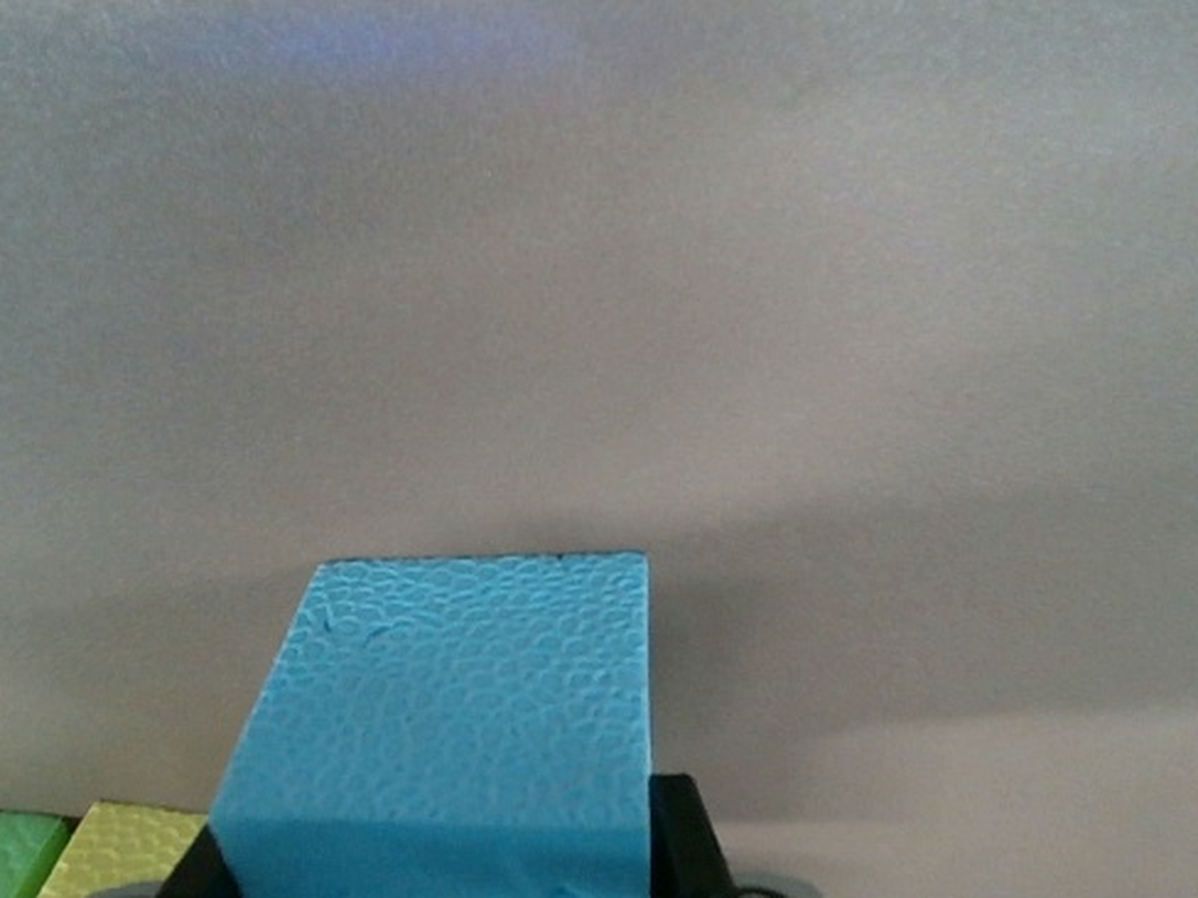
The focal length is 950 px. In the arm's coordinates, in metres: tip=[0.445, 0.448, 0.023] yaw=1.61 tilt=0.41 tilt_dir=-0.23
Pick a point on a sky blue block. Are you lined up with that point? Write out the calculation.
Sky blue block: at (433, 803)
Where the gripper would land: (465, 810)
Offset right in the picture ≈ 0.001 m
Offset up in the picture ≈ 0.032 m
Picture right, in the arm's axes = (cos(yaw), sin(yaw)) = (cos(1.61), sin(1.61)) = (-0.039, 0.999)
Picture up, in the arm's axes = (-sin(yaw), cos(yaw)) = (-0.999, -0.039)
Move = offset right * picture right + offset up * picture up = 0.001 * (-0.039, 0.999) + 0.032 * (-0.999, -0.039) = (-0.032, 0.000) m
New position = tip + move = (0.445, 0.448) + (-0.032, 0.000) = (0.413, 0.448) m
Distance to move = sqrt((-0.032)^2 + 0.000^2) = 0.032 m
Lined up (within 0.02 m)? 0.032 >= 0.02, so no
